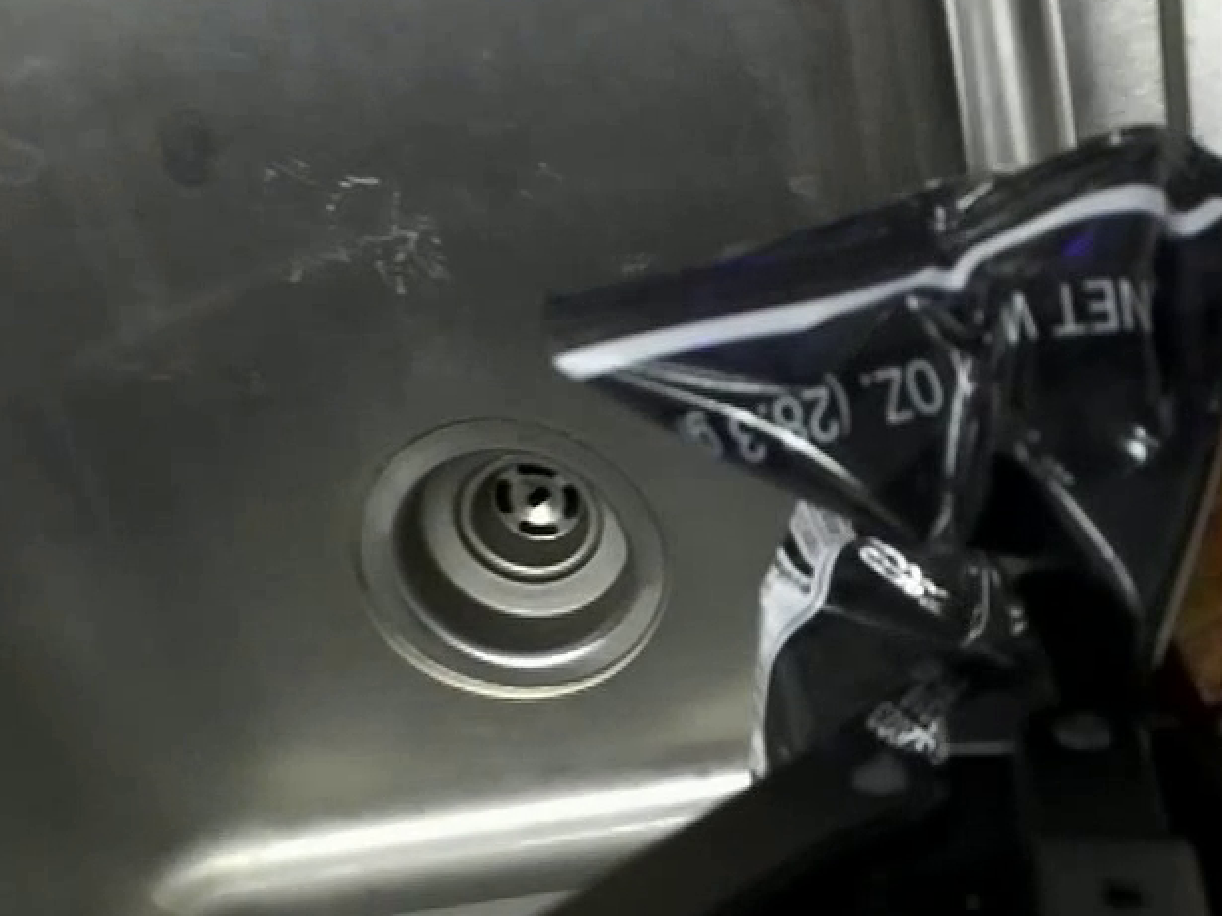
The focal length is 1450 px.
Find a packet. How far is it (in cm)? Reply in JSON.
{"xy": [1056, 336], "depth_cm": 13.5}
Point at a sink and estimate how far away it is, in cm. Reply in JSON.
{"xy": [1016, 32], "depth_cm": 31.9}
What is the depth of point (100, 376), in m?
0.49
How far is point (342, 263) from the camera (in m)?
0.48
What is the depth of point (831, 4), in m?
0.43
